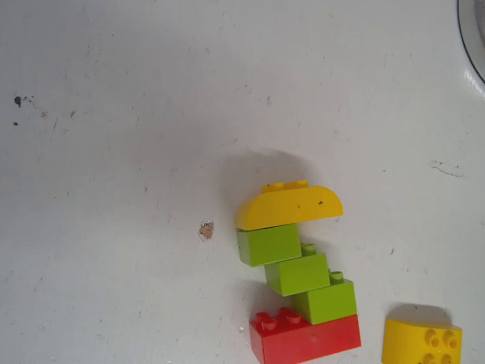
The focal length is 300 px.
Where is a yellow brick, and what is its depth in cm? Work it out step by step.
Position in the image: (421, 348)
Opposite edges: (383, 345), (460, 352)
Span in the image = √((460 - 383)² + (352 - 345)²) = 77 px
True span ≈ 5.6 cm
Distance = focal length × true span / span in the image = 300 × 5.6 / 77 = 21.8 cm
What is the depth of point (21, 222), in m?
0.176
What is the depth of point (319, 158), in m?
0.227
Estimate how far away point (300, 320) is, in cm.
19.2
